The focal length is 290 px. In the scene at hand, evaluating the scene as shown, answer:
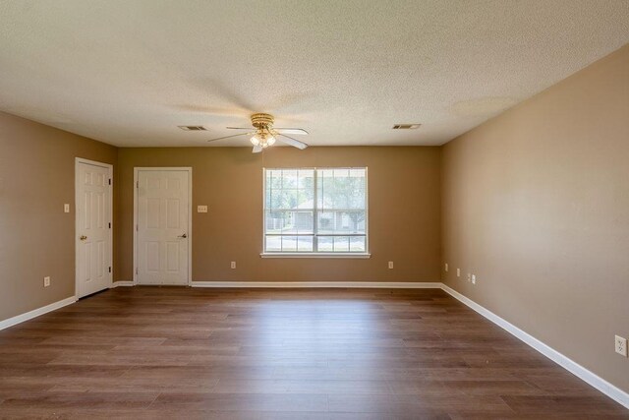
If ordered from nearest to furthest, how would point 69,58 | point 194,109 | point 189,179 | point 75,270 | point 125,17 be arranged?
point 125,17
point 69,58
point 194,109
point 75,270
point 189,179

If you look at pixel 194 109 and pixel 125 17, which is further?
pixel 194 109

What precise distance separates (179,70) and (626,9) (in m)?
2.97

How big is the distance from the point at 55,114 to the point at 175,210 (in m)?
2.15

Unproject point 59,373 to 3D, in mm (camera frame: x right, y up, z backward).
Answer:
(-2135, -1366, -2404)

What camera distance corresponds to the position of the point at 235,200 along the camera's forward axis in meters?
5.11

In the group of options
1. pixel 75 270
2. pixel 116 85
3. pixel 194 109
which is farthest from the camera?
pixel 75 270

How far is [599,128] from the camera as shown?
2197 millimetres

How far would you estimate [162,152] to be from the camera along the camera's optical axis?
514 centimetres

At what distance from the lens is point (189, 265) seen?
511 centimetres

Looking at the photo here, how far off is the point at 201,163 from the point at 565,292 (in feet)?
17.0

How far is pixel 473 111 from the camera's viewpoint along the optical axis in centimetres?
332

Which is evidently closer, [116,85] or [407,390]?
[407,390]

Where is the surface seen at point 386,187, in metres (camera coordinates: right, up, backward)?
(1.28, 0.40, -5.09)

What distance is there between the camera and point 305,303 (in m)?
4.17

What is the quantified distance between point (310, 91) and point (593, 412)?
3.27 metres

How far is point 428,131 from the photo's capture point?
4.14 meters

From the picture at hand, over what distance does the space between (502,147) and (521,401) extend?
260 cm

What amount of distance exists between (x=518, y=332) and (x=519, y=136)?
6.93 ft

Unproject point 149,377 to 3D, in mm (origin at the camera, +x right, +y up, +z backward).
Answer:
(-1354, -1374, -2361)

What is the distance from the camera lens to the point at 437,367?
250 centimetres

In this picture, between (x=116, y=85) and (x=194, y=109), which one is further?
(x=194, y=109)

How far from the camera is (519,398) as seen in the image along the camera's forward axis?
6.88ft
